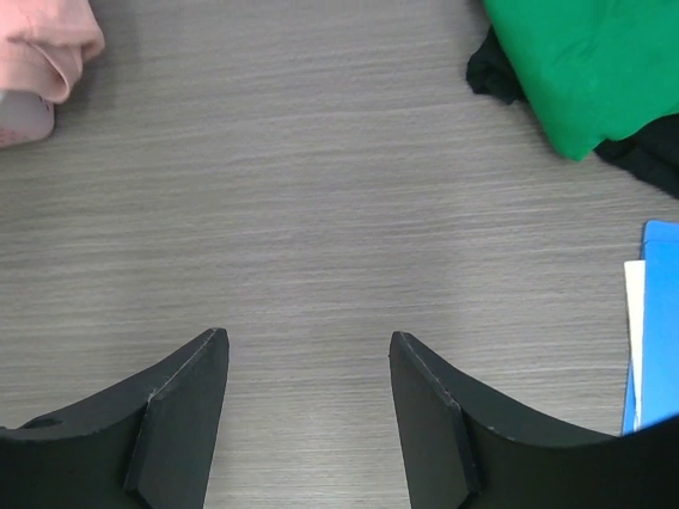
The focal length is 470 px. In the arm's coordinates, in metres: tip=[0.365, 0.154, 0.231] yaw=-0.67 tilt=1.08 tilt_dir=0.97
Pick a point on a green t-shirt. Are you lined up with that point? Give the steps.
Green t-shirt: pixel (604, 66)
Going straight down, the gripper lands at: (345, 365)
Gap right in the picture ≈ 0.181 m
Gap up in the picture ≈ 0.198 m
Picture right, in the arm's axes = (cos(yaw), sin(yaw)) = (cos(-0.67), sin(-0.67)) = (0.784, -0.621)
Picture up, in the arm's axes = (-sin(yaw), cos(yaw)) = (0.621, 0.784)
Move = gap right * picture right + gap up * picture up = 0.181 * (0.784, -0.621) + 0.198 * (0.621, 0.784) = (0.265, 0.043) m
Target = tip + move = (0.365, 0.154) + (0.265, 0.043) = (0.630, 0.197) m
Length of the move = sqrt(0.265^2 + 0.043^2) = 0.268 m
Lined up (within 0.02 m)? 0.268 >= 0.02, so no
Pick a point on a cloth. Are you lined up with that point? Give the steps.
Cloth: pixel (32, 47)
Going straight down, the gripper lands at: (345, 365)
Gap right in the picture ≈ -0.204 m
Gap up in the picture ≈ 0.209 m
Picture right, in the arm's axes = (cos(yaw), sin(yaw)) = (cos(-0.67), sin(-0.67)) = (0.784, -0.621)
Picture up, in the arm's axes = (-sin(yaw), cos(yaw)) = (0.621, 0.784)
Move = gap right * picture right + gap up * picture up = -0.204 * (0.784, -0.621) + 0.209 * (0.621, 0.784) = (-0.030, 0.291) m
Target = tip + move = (0.365, 0.154) + (-0.030, 0.291) = (0.335, 0.445) m
Length of the move = sqrt((-0.030)^2 + 0.291^2) = 0.293 m
Lined up (within 0.02 m)? 0.293 >= 0.02, so no
